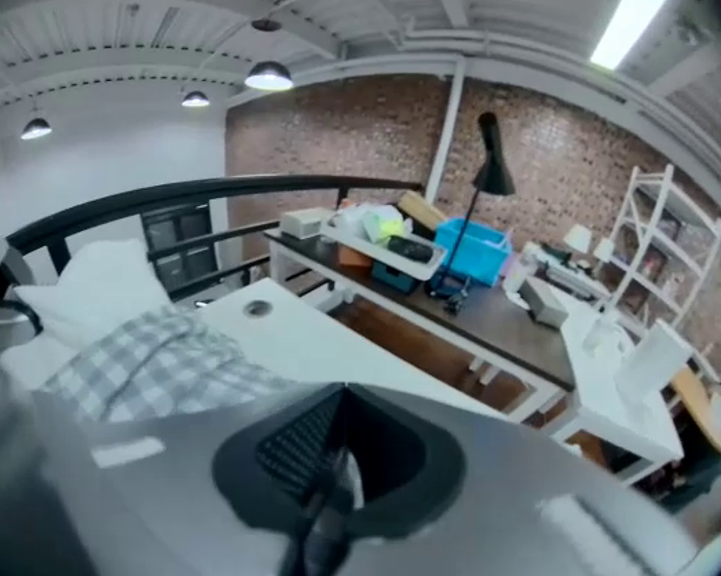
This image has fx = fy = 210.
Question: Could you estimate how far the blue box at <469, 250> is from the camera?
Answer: Maybe 29.4 inches.

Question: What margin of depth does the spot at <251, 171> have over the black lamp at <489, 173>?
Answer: The spot at <251, 171> is 150.3 inches farther back.

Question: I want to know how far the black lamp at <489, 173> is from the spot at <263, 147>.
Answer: Somewhere around 197.0 inches.

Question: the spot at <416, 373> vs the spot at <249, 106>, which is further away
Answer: It would be the spot at <249, 106>.

